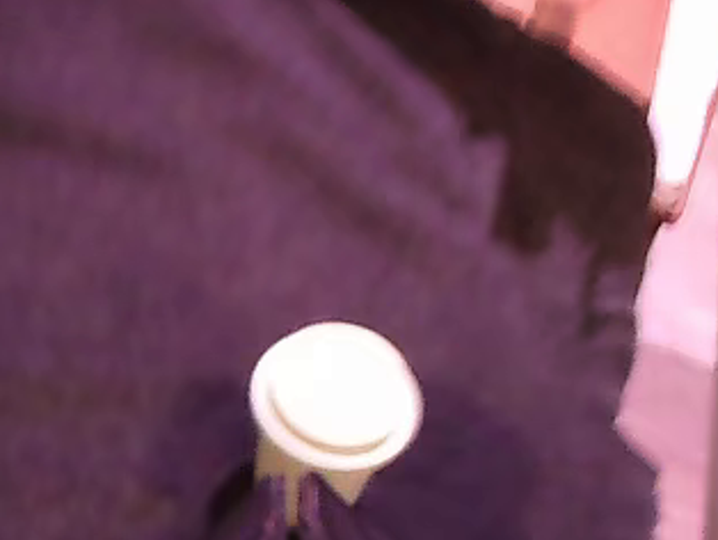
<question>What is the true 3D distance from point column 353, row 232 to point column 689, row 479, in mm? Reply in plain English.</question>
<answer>I'd say 121 millimeters.</answer>
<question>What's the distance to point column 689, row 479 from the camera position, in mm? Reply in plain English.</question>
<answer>311 millimeters from the camera.</answer>
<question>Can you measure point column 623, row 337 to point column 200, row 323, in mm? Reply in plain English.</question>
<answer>About 128 millimeters, straight-line.</answer>
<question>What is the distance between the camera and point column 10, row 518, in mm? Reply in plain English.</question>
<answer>It's roughly 225 millimeters from the lens.</answer>
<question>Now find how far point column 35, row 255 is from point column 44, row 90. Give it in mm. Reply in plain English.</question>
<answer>My estimate is 65 millimeters.</answer>
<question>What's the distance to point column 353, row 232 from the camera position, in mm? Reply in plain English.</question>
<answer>That's 316 millimeters.</answer>
